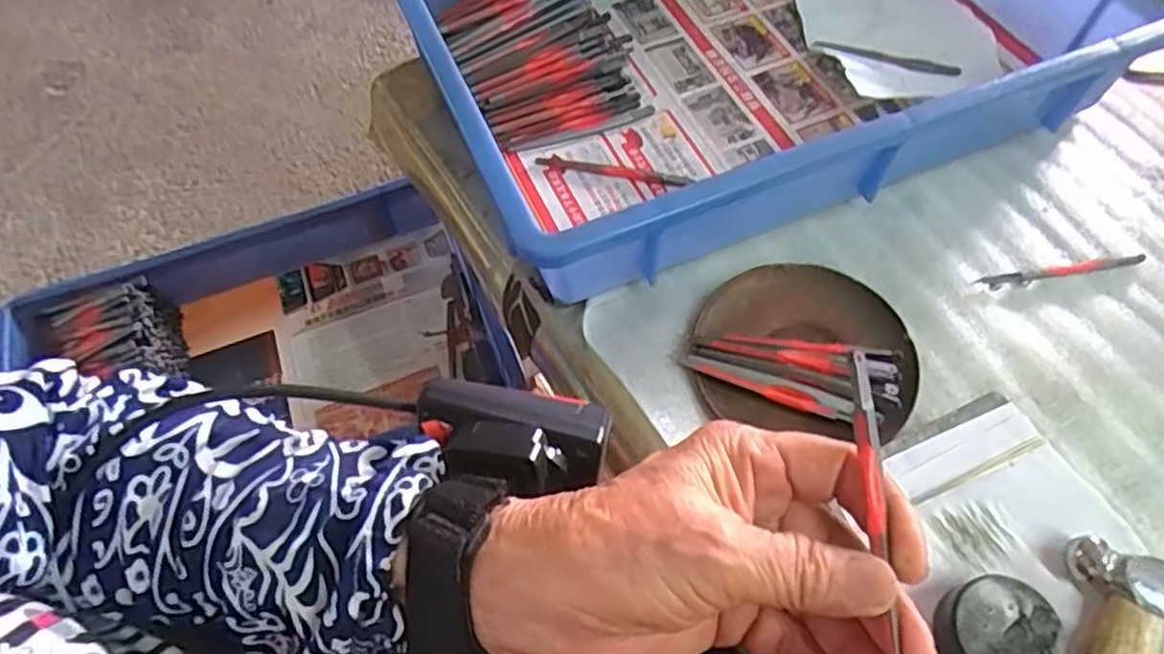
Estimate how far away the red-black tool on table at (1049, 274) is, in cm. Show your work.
Edges: (972, 284), (1146, 258)
Real size ~ 10.2 cm
Size in the image = sqrt((1146 - 972)**2 + (284 - 258)**2) = 176 px
Focal length ~ 700 px
Distance = focal length * real size / size in the image = 700 * 10.2 / 176 = 40.6 cm
